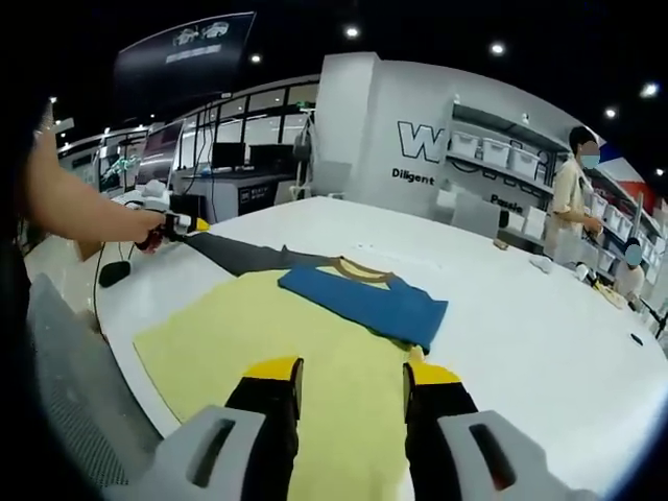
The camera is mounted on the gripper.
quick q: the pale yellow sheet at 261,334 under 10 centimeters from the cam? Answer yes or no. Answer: no
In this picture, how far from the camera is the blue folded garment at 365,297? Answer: The depth is 37.7 centimeters.
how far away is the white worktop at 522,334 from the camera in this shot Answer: Estimated at 31.3 centimeters.
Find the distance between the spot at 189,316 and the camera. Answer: Depth: 26.7 centimeters.
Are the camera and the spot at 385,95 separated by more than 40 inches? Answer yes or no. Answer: yes
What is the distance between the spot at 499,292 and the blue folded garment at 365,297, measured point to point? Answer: Around 35.8 centimeters, point to point.
